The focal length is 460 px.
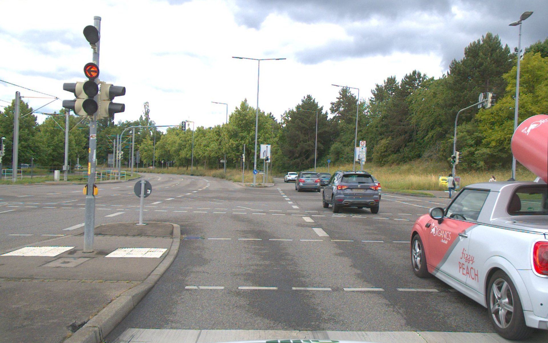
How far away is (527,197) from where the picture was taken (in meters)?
4.57

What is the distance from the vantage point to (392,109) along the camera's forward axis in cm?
7236

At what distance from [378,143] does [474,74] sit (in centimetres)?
2530

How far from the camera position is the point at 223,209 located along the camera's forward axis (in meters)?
17.9

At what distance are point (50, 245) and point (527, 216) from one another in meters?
7.96

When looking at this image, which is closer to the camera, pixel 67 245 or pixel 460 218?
pixel 460 218

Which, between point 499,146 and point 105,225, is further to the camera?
point 499,146

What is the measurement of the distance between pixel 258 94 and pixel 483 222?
126 ft

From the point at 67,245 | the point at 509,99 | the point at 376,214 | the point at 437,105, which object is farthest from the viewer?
the point at 437,105

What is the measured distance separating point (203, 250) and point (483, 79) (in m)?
54.8

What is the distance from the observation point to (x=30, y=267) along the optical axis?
263 inches

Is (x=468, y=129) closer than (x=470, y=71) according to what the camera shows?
Yes

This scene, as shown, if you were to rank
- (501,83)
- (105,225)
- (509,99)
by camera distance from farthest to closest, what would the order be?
1. (501,83)
2. (509,99)
3. (105,225)

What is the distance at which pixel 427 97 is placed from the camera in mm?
59257

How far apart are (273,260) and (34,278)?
11.6 feet

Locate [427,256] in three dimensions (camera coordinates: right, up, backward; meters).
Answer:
(2.11, -1.17, -6.51)

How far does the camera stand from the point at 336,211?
1733 centimetres

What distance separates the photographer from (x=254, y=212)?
1667cm

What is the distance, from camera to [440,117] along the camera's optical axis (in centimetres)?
5826

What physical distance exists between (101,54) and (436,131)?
57.1m

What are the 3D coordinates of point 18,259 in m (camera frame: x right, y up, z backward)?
(-4.12, -1.37, -7.31)

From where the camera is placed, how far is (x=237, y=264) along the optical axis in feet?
24.1

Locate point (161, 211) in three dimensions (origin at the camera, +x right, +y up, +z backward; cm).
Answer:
(-411, -145, -1624)
